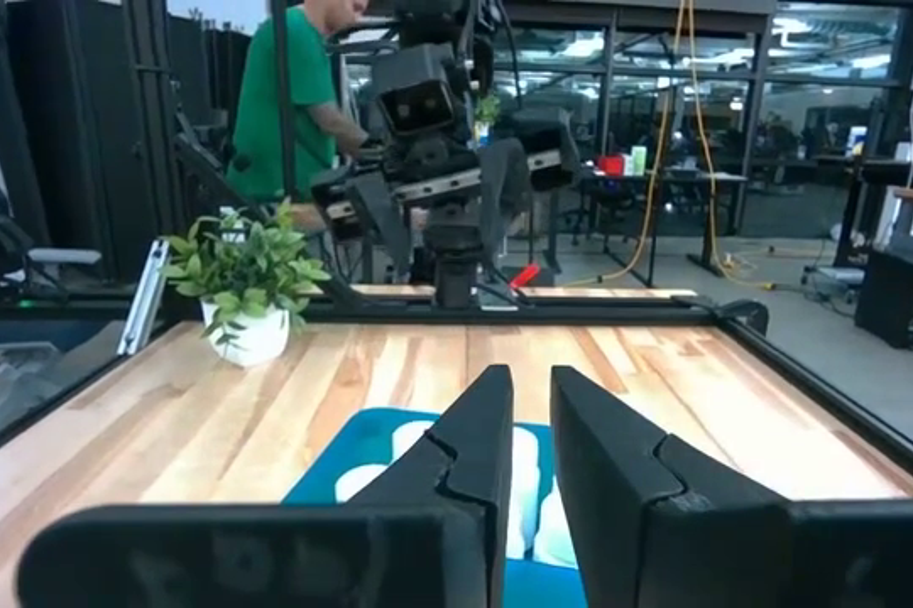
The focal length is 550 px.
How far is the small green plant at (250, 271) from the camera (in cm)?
55.5
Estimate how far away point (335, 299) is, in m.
0.743
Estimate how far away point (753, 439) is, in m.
0.481
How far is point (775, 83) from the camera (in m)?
4.220
